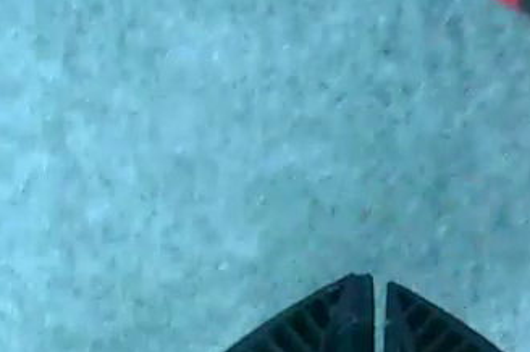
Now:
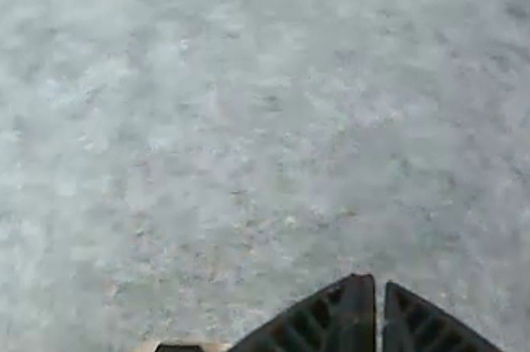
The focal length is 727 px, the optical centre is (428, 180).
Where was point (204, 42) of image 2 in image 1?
[108, 125]
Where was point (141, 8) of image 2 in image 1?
[46, 105]
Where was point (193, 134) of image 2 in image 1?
[121, 206]
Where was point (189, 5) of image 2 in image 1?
[87, 95]
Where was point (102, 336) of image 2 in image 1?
out of view
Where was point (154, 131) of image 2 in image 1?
[86, 209]
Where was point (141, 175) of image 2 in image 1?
[85, 247]
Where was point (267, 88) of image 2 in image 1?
[175, 155]
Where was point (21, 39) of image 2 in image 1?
out of view
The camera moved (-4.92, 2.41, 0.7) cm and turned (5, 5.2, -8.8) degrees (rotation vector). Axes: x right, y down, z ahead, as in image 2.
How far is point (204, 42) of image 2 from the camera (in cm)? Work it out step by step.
In image 1: (108, 125)
Lens distortion: small
Without the rotation = (108, 125) rotated by (-5, -5.2, 8.8) degrees = (36, 132)
Shift in x = 36 - 204 = -168 px
Pixels from centre = 36 - 428 = -392 px
Depth = (focal length * move right - pixels from centre * move ahead) / shift = (727 * (-4.92) - (-392) * 0.7) / (-168) = (-3576.84 - (-274.4)) / (-168) = -3302.44 / (-168) = 19.7 cm
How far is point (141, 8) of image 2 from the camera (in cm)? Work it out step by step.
In image 1: (46, 105)
Lens distortion: small
Without the rotation = (46, 105) rotated by (-5, -5.2, 8.8) degrees = (-26, 101)
Shift in x = -26 - 141 = -167 px
Pixels from centre = -26 - 428 = -454 px
Depth = (focal length * move right - pixels from centre * move ahead) / shift = (727 * (-4.92) - (-454) * 0.7) / (-167) = (-3576.84 - (-317.8)) / (-167) = -3259.04 / (-167) = 19.5 cm
